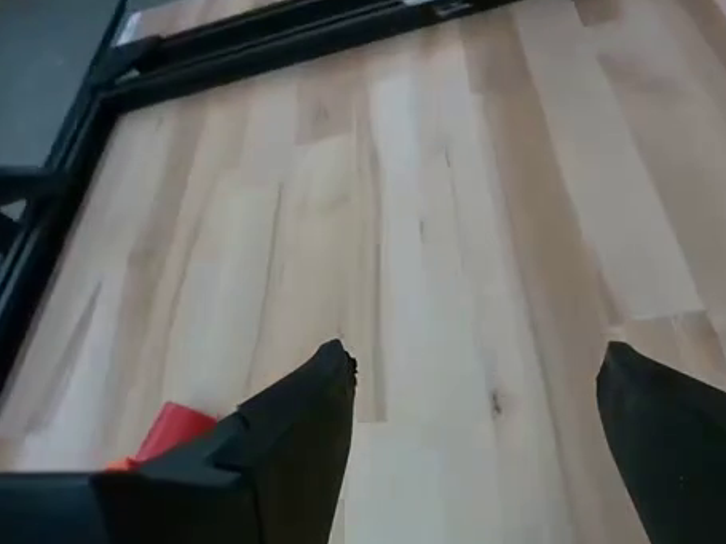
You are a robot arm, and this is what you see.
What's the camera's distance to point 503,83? 34.2 cm
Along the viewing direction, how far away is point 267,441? 6.7 cm
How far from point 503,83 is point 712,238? 17.4 cm
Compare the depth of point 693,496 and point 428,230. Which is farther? point 428,230
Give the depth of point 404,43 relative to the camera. 40.6 cm
